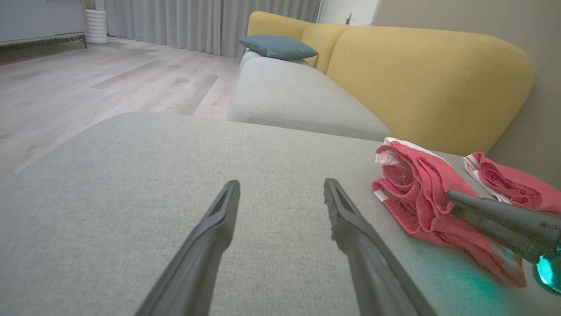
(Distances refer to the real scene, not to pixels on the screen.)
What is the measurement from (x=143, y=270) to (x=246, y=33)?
3.735 metres

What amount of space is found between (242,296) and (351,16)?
2.486 m

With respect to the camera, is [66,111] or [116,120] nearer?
[116,120]

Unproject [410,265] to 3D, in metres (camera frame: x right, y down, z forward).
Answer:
(0.138, 0.104, 0.224)

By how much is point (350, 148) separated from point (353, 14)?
2144mm

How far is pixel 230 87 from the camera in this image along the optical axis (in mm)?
1987

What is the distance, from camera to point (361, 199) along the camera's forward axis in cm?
29.2

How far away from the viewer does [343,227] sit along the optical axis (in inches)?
3.12

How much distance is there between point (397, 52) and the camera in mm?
826

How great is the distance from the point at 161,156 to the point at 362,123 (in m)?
0.617

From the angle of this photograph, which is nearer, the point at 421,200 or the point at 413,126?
the point at 421,200

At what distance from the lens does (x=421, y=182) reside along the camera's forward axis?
9.27 inches

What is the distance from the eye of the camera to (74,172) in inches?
9.92

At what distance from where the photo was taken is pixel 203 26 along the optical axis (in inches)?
122.41

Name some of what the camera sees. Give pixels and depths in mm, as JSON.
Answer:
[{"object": "yellow backrest", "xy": [420, 83], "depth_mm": 688}]

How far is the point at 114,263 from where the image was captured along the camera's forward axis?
0.174m

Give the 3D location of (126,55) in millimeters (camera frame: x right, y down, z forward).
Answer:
(-1653, -1197, 2226)

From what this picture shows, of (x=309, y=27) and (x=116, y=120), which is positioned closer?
(x=116, y=120)
